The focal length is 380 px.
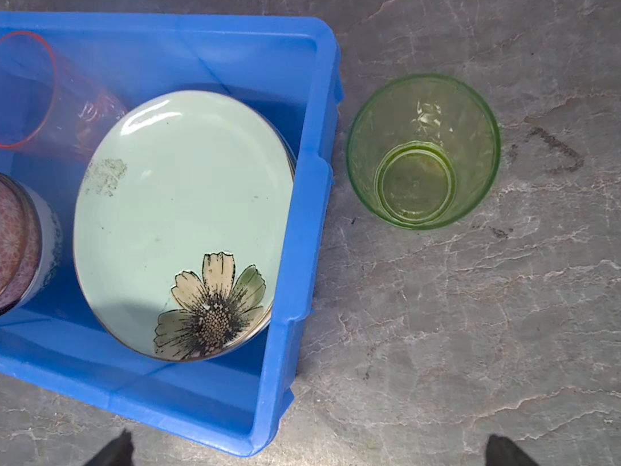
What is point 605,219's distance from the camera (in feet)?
0.887

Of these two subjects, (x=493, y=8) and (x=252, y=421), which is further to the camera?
(x=493, y=8)

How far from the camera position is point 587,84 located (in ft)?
0.923

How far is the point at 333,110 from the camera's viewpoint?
25.4cm

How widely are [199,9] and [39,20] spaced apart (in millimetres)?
136

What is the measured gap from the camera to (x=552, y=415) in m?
0.266

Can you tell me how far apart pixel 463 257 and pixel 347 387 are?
13.0cm

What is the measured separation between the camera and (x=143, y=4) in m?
0.383

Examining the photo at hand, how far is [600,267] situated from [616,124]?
0.316ft

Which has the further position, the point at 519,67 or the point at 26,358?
the point at 519,67

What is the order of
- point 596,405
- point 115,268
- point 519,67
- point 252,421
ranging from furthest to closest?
point 115,268 > point 519,67 > point 596,405 > point 252,421

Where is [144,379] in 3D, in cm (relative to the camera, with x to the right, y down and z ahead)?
(-11.6, 9.6, 26.5)

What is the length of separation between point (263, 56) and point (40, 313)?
0.313 meters

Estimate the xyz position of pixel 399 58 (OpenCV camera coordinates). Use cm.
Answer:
(7.2, -13.3, 31.6)

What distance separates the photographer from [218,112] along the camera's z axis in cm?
29.9

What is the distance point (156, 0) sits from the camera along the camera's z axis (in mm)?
380

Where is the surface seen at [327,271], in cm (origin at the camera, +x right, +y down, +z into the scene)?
(1.4, 3.0, 31.3)

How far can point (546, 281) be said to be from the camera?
0.275 metres

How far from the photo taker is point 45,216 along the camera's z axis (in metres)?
0.323

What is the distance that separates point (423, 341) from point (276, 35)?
225 mm

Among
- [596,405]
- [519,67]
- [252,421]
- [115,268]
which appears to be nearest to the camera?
[252,421]

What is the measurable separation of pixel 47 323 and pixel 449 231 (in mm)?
358

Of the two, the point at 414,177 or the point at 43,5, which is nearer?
the point at 414,177
